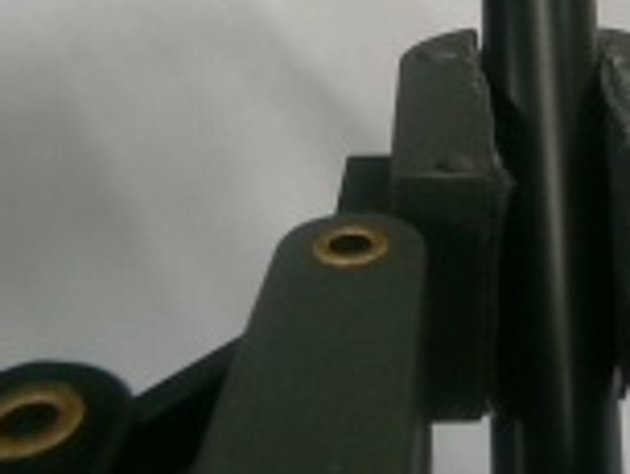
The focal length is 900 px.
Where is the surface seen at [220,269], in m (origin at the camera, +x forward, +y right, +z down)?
(0.243, -0.023, 0.008)

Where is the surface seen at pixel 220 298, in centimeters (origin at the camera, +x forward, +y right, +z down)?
(23.8, -2.3, 1.5)

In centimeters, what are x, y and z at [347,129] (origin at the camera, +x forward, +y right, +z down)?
(24.9, 1.0, -3.0)

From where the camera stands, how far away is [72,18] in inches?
12.90

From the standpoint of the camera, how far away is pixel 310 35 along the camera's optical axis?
0.275m

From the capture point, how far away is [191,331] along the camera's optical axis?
23.7 centimetres

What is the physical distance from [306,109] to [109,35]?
93 mm

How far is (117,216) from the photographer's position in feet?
0.883

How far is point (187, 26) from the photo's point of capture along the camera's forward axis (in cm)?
30.0

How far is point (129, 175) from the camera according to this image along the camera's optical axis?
0.276m

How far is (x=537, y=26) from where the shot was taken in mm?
81

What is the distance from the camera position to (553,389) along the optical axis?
83 millimetres

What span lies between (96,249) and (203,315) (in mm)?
46

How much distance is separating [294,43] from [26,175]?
0.092 m

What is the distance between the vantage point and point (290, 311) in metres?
0.068
